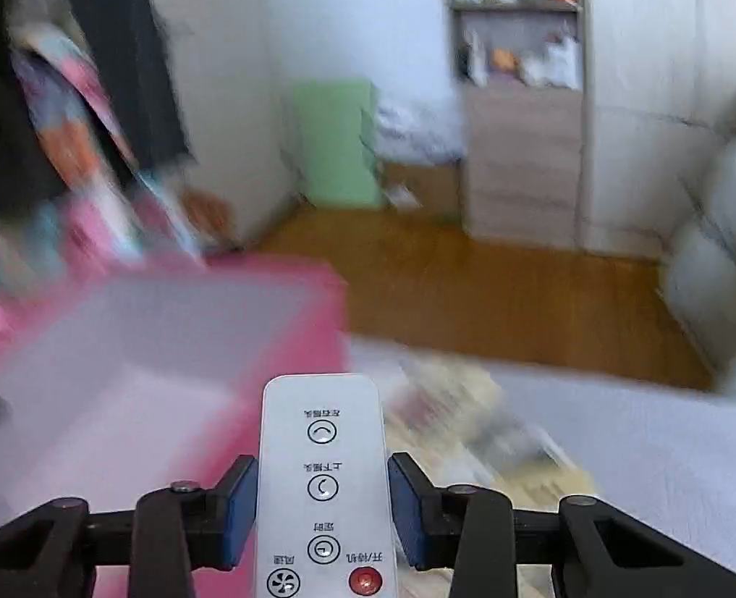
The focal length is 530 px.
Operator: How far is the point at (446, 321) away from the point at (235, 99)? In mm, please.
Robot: They're about 1238 millimeters apart.
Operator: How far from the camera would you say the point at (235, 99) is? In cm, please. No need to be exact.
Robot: The point at (235, 99) sits about 205 centimeters away.
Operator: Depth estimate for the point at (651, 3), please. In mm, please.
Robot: I'd say 1398 millimeters.
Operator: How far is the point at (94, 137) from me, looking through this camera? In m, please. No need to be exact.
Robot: 1.02 meters or so.
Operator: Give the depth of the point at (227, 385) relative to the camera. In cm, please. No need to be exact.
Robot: Somewhere near 41 centimeters.
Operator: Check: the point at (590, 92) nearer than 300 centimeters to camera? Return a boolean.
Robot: True
